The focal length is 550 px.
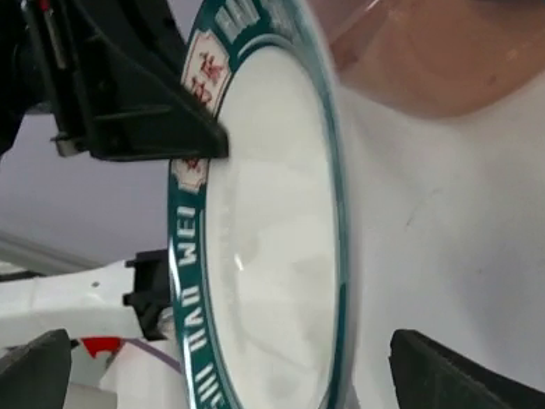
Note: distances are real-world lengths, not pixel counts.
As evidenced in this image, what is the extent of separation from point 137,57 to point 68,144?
7.1 centimetres

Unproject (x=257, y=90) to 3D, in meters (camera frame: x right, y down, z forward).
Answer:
(-0.007, -0.048, 0.240)

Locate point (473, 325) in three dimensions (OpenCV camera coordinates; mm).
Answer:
(137, 83, 377)

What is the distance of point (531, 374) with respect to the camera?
331 millimetres

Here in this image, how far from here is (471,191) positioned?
426 mm

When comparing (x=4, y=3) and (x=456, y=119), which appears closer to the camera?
(x=4, y=3)

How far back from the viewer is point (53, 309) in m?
0.485

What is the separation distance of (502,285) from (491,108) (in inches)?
5.90

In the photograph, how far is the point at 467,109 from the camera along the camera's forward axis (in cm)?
45.6

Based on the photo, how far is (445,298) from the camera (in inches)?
16.02

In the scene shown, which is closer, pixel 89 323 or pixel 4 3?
pixel 4 3

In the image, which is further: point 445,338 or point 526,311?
point 445,338

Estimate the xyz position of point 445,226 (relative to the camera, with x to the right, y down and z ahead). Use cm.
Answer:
(13.4, 1.8, 43.6)

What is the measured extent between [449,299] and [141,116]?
25.7 cm

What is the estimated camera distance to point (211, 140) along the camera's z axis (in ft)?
0.878

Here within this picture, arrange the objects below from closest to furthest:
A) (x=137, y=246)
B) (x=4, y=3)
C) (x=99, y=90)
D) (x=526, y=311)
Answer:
(x=99, y=90), (x=4, y=3), (x=526, y=311), (x=137, y=246)

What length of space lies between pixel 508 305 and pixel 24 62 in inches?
13.51

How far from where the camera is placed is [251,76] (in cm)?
24.1

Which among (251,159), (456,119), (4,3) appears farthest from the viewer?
(456,119)

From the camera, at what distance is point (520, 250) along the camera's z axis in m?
0.370

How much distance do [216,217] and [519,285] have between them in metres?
0.207

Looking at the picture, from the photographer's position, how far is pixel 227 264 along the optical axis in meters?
0.285

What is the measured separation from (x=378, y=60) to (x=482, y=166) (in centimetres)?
11.3
